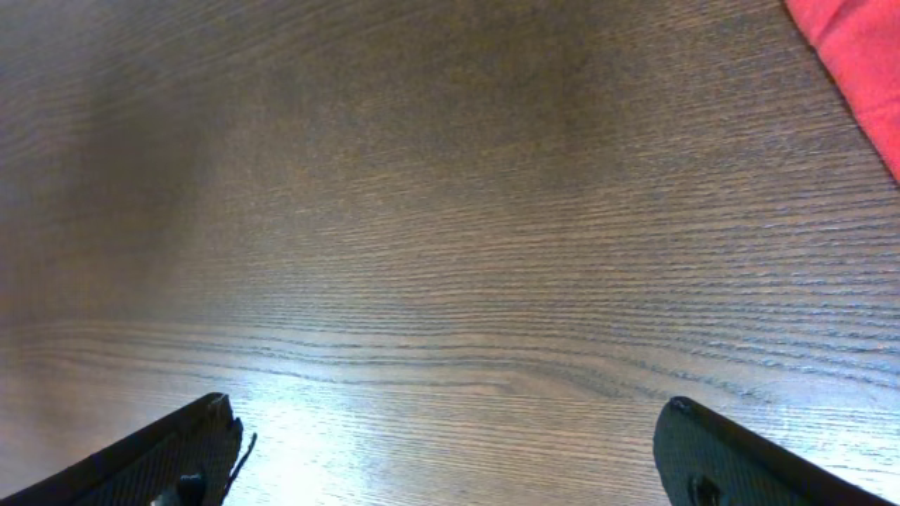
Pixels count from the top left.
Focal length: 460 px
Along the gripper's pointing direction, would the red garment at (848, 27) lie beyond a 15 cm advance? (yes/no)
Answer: No
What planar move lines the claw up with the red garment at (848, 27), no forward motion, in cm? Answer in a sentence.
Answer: The horizontal and vertical correction to target the red garment at (848, 27) is 11.9 cm right and 7.6 cm up.
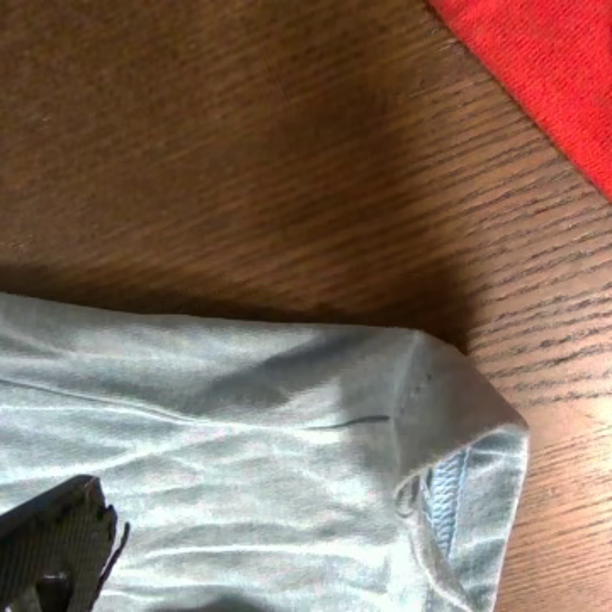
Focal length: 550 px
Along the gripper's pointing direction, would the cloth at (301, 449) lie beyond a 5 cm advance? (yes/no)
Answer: No
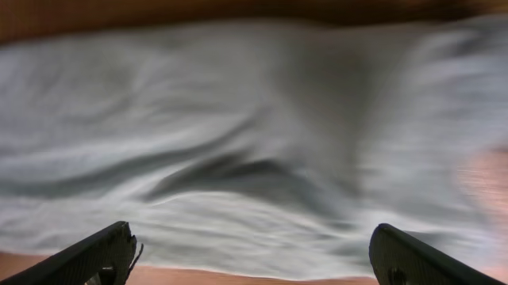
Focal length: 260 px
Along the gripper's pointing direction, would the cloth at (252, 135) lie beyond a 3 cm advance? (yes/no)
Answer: Yes
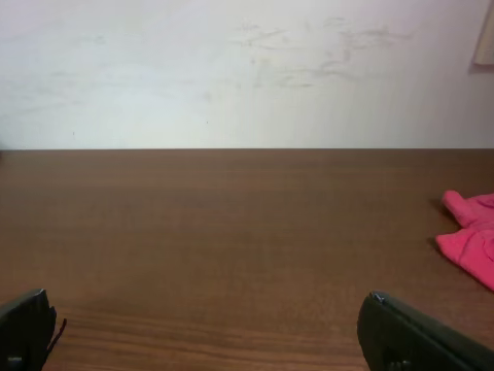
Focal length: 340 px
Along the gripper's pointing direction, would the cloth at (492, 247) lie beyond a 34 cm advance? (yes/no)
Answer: No
